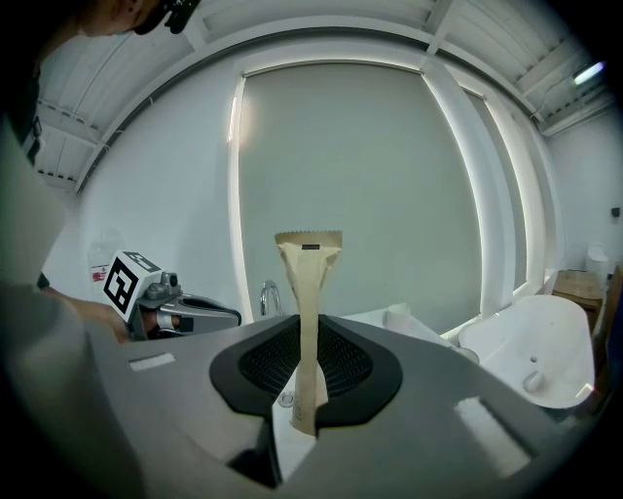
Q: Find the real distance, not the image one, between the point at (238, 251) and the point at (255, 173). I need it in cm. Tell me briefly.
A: Somewhere around 42.4 centimeters.
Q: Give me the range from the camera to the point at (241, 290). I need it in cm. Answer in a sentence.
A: The camera is 69.1 centimeters from the point at (241, 290).
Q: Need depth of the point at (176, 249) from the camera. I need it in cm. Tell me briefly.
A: Close to 57.8 centimeters.
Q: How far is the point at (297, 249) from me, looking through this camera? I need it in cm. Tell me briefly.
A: Estimated at 11.2 centimeters.
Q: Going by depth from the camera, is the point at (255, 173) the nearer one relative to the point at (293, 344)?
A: no
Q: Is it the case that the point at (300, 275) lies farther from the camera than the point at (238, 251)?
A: no
